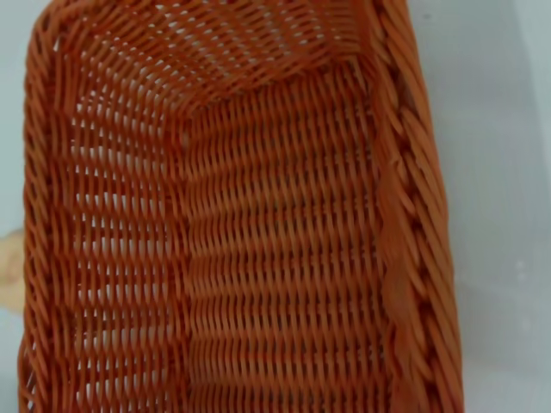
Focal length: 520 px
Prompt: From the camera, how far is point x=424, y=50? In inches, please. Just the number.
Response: 10.3

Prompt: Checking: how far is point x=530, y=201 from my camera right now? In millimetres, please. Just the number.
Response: 232

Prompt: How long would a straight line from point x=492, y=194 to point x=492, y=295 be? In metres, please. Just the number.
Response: 0.046

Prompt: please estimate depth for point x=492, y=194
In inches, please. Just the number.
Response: 9.5

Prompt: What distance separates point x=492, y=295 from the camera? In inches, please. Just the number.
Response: 9.3

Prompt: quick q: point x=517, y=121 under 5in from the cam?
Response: nope

